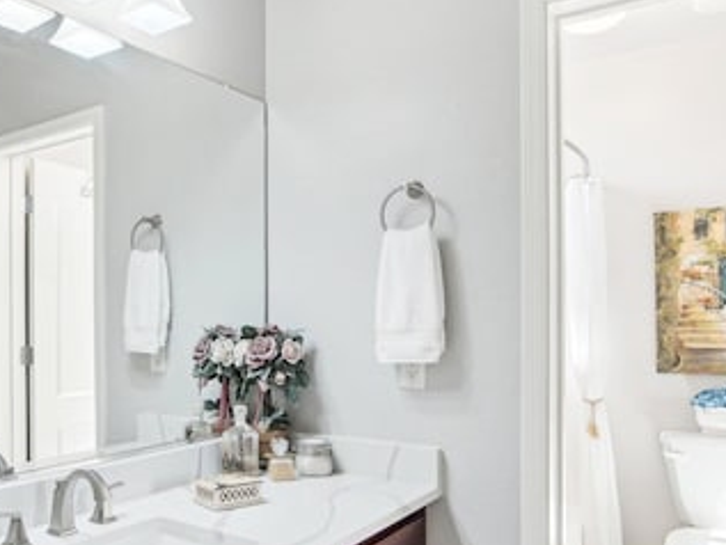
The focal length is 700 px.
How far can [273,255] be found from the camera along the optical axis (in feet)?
7.72

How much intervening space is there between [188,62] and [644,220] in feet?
7.53

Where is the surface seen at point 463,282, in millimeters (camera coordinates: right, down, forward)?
(268, 32, 2090)

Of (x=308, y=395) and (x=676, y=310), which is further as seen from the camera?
(x=676, y=310)

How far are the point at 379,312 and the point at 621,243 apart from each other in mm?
1852

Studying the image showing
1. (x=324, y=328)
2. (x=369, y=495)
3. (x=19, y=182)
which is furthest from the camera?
(x=324, y=328)

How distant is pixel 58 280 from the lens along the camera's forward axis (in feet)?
5.70

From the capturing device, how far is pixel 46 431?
64.8 inches

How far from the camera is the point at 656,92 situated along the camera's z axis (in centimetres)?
351

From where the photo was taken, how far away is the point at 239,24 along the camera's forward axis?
230 cm

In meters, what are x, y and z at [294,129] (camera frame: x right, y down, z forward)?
(-0.24, -0.47, 2.34)

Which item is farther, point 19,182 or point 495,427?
point 495,427

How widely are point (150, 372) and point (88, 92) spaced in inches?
32.2

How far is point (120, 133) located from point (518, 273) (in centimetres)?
117

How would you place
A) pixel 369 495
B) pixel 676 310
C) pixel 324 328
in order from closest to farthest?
pixel 369 495
pixel 324 328
pixel 676 310

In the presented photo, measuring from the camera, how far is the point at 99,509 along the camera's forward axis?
1533mm

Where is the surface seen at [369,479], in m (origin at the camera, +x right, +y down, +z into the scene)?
(0.01, 0.62, 2.12)

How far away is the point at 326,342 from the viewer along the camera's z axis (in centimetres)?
227

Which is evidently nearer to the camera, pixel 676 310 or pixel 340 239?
pixel 340 239

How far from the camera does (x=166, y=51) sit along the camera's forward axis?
201 cm

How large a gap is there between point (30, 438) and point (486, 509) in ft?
4.07

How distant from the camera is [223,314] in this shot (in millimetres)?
2249

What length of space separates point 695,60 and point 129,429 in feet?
9.54
